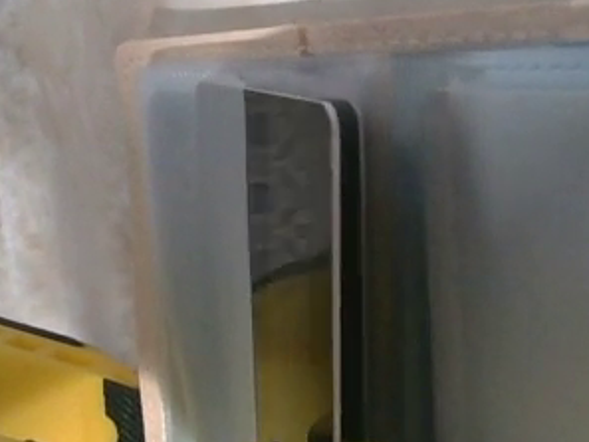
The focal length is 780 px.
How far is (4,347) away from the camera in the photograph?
175 mm

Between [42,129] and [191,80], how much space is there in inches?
4.40

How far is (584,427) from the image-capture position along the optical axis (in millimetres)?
82

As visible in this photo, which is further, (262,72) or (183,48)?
(183,48)

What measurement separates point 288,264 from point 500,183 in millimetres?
30

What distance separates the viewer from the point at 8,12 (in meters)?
0.252

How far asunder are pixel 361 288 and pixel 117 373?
9.2 cm

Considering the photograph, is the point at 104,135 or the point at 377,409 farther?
the point at 104,135

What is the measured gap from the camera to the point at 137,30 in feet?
0.546

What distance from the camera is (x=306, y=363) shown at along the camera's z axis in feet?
0.333

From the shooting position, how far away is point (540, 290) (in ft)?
0.279

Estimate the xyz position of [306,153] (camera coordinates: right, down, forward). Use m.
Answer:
(0.002, -0.008, 0.096)

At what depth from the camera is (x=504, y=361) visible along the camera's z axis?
9.1 cm

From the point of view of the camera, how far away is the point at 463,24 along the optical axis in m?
0.089

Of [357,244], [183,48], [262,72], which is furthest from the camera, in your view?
[183,48]

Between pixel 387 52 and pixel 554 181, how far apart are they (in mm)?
30

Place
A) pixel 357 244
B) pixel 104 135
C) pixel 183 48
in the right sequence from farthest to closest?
pixel 104 135 → pixel 183 48 → pixel 357 244

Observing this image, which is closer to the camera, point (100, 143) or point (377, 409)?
point (377, 409)

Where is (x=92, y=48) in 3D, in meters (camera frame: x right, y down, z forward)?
(-0.050, -0.043, 0.191)

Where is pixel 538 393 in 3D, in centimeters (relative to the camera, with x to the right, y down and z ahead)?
(2.7, 1.9, 8.7)

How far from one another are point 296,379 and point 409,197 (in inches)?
1.12

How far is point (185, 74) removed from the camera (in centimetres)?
14.2

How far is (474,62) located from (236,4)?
0.179 feet
